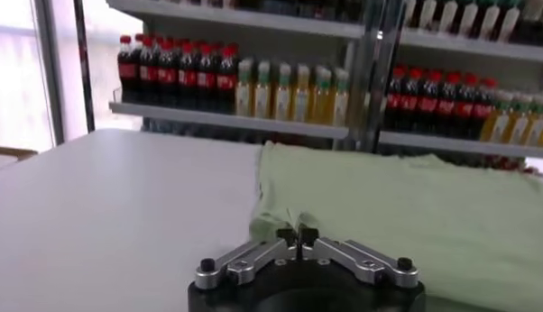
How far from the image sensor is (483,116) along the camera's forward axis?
110.2cm

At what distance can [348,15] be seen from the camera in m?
1.049

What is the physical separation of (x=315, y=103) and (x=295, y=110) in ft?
0.261

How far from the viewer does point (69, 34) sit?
66.92 inches

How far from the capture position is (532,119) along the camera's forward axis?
1.093m

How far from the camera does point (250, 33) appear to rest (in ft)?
4.435

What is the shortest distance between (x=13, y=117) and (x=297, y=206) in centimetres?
223.4

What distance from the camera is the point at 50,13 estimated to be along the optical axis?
65.43 inches

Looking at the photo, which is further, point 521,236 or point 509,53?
point 509,53

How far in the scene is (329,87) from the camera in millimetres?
1107

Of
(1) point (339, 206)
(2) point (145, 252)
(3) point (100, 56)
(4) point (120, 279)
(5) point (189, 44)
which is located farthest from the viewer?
(3) point (100, 56)

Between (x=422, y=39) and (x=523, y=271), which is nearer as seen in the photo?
(x=523, y=271)

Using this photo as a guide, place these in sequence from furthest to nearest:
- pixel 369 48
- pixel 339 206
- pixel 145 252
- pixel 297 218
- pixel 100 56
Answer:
pixel 100 56
pixel 369 48
pixel 339 206
pixel 297 218
pixel 145 252

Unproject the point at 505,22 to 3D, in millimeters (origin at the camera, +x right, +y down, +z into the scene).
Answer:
(838, -479, 1028)

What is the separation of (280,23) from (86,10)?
1.220 metres

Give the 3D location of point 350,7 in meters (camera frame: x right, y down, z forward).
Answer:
(0.281, -0.527, 1.044)

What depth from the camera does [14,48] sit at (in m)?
1.737

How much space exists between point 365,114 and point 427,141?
0.306 metres

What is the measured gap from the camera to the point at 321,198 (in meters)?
0.401

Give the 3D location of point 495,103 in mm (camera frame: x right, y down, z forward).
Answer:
(861, -202, 1102)

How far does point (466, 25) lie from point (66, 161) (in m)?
1.261

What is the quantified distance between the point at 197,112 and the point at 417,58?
103.0cm
